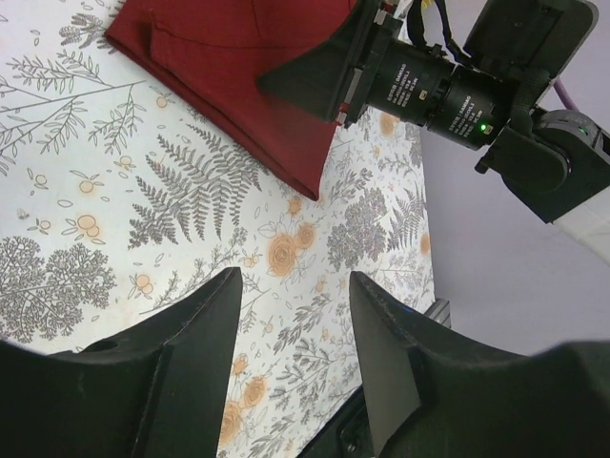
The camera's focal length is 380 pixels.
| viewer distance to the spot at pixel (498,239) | 65 cm |
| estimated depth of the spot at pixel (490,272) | 68 cm |
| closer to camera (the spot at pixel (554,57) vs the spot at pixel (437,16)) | the spot at pixel (554,57) |
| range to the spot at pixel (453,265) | 72 cm |
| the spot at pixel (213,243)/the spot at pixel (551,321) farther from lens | the spot at pixel (551,321) |
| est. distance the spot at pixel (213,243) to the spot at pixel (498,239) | 53 cm |
